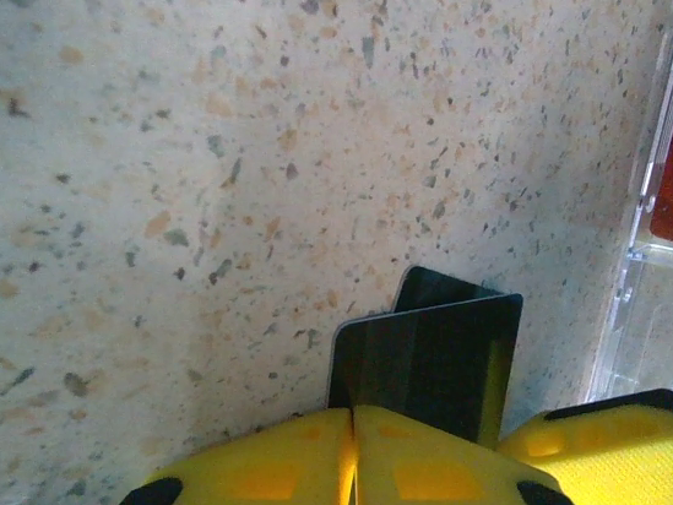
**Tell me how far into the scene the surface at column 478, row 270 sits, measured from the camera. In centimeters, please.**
11.2 cm

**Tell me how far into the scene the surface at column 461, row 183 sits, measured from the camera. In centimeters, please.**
9.8 cm

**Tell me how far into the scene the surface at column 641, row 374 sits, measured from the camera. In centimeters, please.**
20.7 cm

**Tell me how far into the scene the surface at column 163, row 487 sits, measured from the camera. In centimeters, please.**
6.1 cm

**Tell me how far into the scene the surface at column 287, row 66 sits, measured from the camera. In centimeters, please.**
6.5 cm

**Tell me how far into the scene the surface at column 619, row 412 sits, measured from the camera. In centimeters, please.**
13.3 cm

